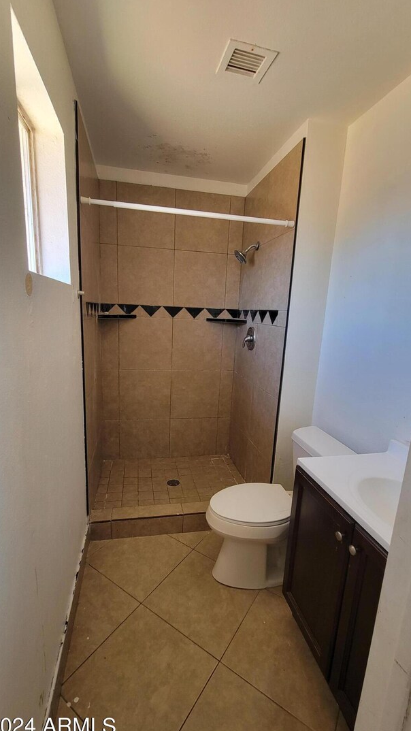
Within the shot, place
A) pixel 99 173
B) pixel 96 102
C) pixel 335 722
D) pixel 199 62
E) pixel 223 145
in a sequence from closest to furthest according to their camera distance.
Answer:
1. pixel 335 722
2. pixel 199 62
3. pixel 96 102
4. pixel 223 145
5. pixel 99 173

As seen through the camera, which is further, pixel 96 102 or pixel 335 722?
pixel 96 102

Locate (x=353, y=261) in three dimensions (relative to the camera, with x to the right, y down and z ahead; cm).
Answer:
(75, -53, 159)

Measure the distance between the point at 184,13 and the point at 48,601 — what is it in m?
2.05

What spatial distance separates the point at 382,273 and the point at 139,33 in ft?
4.41

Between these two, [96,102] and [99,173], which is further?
[99,173]

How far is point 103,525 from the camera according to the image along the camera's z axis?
1839mm

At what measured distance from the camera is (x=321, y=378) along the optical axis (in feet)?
5.94

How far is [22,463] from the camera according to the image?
78 cm

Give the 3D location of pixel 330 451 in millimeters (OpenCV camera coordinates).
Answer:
(601, 418, 1478)

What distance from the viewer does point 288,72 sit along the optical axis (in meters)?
1.33

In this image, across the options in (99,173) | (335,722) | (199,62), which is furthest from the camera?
(99,173)

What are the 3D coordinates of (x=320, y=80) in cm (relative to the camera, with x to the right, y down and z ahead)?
(49, -122, 136)

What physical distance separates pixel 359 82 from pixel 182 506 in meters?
2.39

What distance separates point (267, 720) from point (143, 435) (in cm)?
190

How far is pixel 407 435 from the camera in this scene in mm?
1243

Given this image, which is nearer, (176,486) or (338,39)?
(338,39)

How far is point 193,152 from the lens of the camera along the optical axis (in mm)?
2045

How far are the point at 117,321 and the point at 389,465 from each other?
204cm

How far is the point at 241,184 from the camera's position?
2521 mm

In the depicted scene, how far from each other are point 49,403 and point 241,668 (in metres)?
1.28

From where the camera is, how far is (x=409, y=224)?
4.18ft

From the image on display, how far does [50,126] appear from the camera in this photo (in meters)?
1.17
